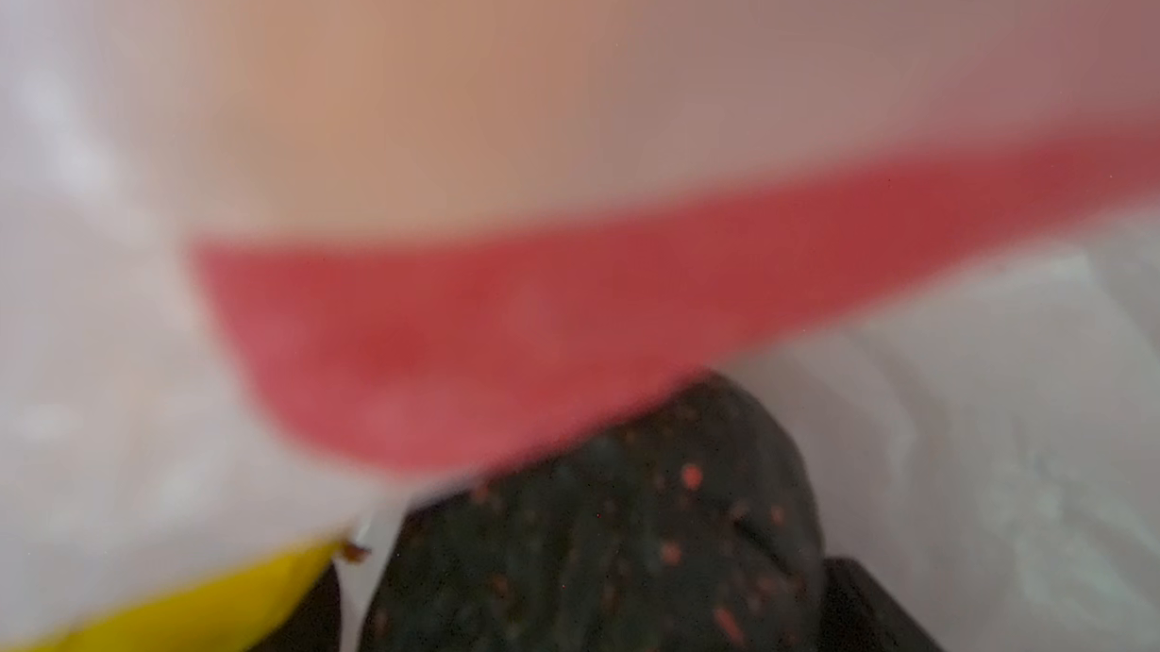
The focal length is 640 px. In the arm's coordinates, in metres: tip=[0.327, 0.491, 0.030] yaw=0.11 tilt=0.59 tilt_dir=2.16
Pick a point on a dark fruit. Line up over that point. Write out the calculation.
Dark fruit: pixel (594, 614)
Spot straight below the gripper: (571, 599)
Gap right in the image ~ 0.009 m
Gap up in the image ~ 0.010 m (as if seen from straight overhead; perspective puts the point's pixel below the landing spot)
Image right, in the arm's axes = (cos(yaw), sin(yaw)) = (cos(0.11), sin(0.11)) = (0.994, 0.110)
Image up, in the arm's axes = (-sin(yaw), cos(yaw)) = (-0.110, 0.994)
Move = gap right * image right + gap up * image up = 0.009 * (0.994, 0.110) + 0.010 * (-0.110, 0.994) = (0.008, 0.011) m
Goal = tip + move = (0.327, 0.491) + (0.008, 0.011) = (0.335, 0.502) m
Length of the move = sqrt(0.008**2 + 0.011**2) = 0.014 m
Lined up before the move (within 0.02 m)? 0.014 < 0.02, so yes
